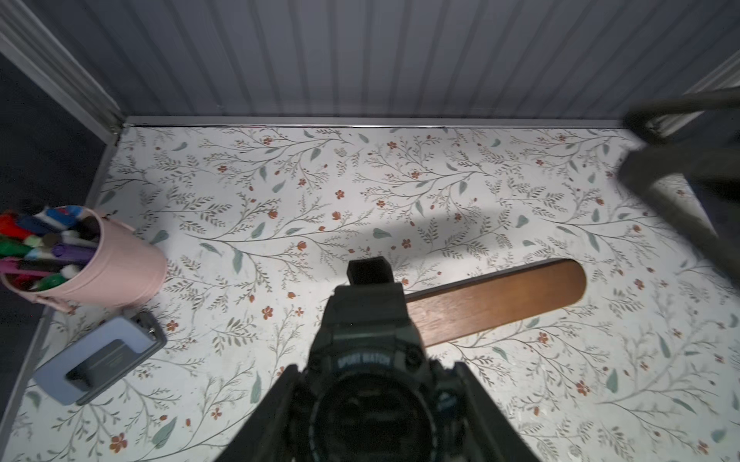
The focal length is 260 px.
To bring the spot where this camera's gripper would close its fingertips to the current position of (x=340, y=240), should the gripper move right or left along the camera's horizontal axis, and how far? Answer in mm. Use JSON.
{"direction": "left", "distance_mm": 48}

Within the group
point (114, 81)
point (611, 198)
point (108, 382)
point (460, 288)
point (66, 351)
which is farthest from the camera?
point (611, 198)

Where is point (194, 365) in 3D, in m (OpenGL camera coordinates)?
(-0.231, -0.166, -0.341)

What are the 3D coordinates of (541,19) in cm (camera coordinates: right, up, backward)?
(26.9, 31.0, -40.5)

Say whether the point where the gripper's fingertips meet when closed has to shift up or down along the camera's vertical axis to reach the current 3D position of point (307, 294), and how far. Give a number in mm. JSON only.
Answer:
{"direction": "down", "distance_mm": 39}

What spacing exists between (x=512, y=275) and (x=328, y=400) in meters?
0.239

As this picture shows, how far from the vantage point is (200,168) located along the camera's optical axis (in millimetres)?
454

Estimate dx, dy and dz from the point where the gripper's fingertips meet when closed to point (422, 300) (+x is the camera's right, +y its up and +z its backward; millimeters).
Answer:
(48, -10, -142)

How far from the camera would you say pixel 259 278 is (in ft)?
1.279

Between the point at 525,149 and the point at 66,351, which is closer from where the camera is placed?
the point at 66,351

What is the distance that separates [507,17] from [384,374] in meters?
0.517

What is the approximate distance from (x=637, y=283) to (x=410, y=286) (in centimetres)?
38.6

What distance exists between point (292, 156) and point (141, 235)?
10.32 inches

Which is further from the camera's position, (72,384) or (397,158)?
(397,158)

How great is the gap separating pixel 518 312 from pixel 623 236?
15.12 inches

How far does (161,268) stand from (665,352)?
758 millimetres

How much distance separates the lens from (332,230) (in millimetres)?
428

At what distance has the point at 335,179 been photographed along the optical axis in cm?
46.5

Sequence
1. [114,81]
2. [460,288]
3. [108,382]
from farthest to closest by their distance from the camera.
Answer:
1. [114,81]
2. [108,382]
3. [460,288]

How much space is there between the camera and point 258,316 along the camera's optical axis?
14.56 inches

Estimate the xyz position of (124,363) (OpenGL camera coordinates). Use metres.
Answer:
(-0.310, -0.157, -0.327)

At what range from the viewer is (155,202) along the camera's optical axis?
424 millimetres

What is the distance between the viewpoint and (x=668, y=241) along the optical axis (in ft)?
1.540

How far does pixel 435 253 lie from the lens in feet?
1.396

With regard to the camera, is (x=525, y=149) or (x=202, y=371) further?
(x=525, y=149)

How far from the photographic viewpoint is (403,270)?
1.351ft

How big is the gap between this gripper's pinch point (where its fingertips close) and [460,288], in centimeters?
17.2
